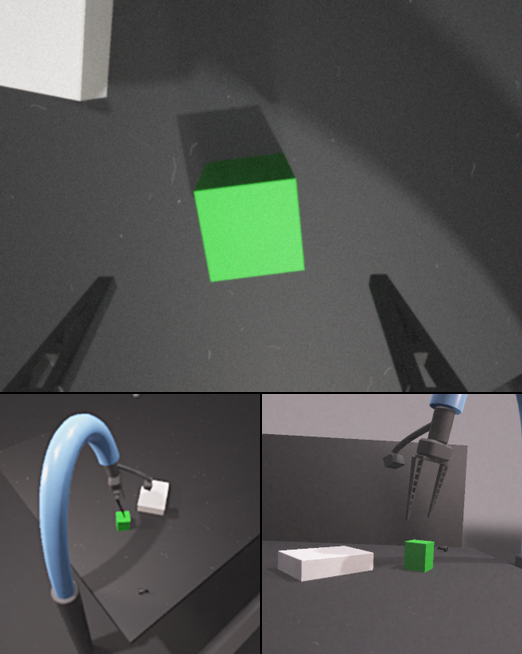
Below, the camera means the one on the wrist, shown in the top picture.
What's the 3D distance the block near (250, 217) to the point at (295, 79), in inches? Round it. ~3 inches
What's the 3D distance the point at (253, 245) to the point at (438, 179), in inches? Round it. ~5 inches
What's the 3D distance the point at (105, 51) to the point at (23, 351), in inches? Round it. ~8 inches
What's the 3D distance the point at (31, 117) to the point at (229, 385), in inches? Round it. ~9 inches
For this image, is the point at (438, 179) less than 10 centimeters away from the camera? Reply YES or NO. NO
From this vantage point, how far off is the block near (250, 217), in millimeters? I'd say 171 millimeters.
